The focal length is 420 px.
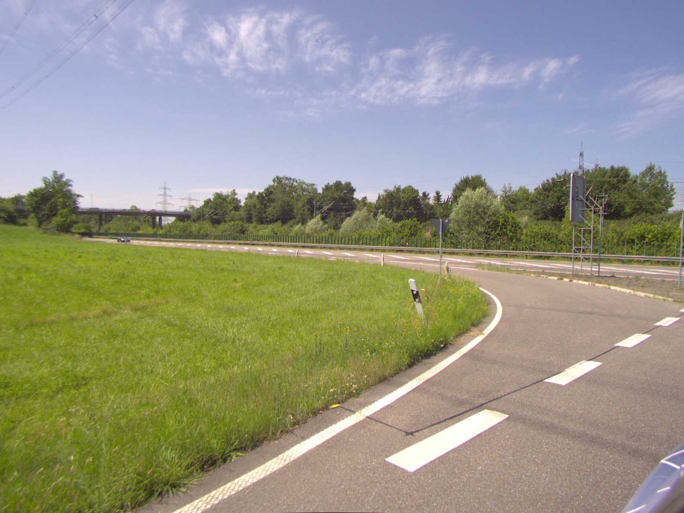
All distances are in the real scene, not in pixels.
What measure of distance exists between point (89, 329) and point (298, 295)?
23.9 feet

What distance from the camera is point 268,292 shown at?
15597 mm

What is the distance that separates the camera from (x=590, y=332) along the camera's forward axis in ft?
27.0

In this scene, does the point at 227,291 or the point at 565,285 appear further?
the point at 565,285

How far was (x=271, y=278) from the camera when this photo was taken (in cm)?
1910

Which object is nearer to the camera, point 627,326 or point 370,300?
point 627,326

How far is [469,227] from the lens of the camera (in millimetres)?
48545

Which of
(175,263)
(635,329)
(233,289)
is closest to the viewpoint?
(635,329)

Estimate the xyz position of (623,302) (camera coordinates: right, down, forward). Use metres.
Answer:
(8.32, 1.32, 12.72)

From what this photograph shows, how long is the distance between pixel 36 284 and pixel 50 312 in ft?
21.3

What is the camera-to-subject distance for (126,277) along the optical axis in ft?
64.3

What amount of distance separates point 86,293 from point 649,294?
19.0 meters

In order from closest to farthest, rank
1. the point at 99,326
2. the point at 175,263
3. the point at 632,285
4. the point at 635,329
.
the point at 635,329 → the point at 99,326 → the point at 632,285 → the point at 175,263

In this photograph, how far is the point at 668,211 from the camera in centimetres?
5866

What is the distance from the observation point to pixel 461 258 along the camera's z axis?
40.6m

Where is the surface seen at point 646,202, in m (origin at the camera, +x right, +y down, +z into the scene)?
(43.99, -7.50, 62.20)

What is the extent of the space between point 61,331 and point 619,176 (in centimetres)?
7691

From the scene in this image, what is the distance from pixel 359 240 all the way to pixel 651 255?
32.2 m

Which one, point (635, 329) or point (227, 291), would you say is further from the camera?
point (227, 291)

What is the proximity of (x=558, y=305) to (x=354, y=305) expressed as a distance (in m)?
5.86

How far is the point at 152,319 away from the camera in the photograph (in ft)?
32.5

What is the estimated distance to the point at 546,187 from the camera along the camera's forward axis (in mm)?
72023

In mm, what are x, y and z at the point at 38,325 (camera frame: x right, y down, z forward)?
(-6582, 1443, 9079)
